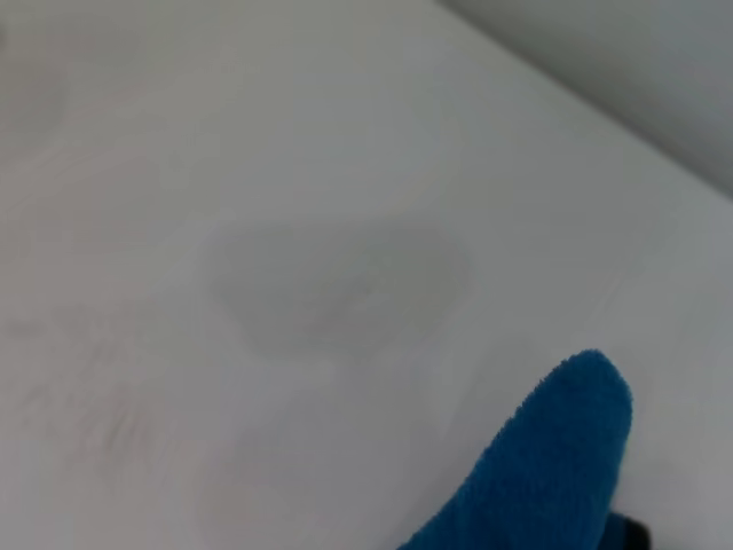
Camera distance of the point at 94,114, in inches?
12.3 inches
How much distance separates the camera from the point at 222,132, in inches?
12.2 inches
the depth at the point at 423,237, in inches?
11.4 inches
